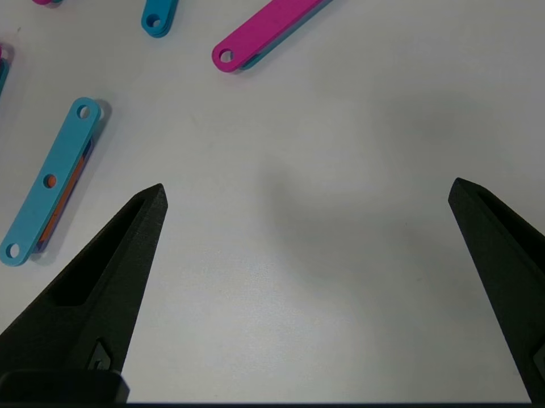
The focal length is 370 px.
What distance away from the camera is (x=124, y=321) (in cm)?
9.1

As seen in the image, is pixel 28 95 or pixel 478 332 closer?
pixel 478 332

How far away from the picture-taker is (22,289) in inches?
9.72

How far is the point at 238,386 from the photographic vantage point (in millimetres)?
217

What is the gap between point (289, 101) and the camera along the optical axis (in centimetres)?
23.5

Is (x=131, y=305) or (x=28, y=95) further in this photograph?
(x=28, y=95)

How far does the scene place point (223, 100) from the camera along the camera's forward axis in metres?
0.241

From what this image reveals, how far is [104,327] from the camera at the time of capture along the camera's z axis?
8.0 cm

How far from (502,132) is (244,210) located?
160 millimetres

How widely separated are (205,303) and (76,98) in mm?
167

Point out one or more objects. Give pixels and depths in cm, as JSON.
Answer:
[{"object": "long blue bar", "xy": [50, 181], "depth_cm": 24.5}]

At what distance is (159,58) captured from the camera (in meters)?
0.252

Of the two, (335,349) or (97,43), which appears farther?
(97,43)

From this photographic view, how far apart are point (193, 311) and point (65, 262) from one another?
0.309 ft

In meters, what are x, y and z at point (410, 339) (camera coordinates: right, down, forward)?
(0.078, 0.077, 0.206)

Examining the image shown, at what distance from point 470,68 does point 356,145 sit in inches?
3.25

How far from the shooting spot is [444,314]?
205 mm

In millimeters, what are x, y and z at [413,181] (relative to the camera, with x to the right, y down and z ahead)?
(83, -14, 218)
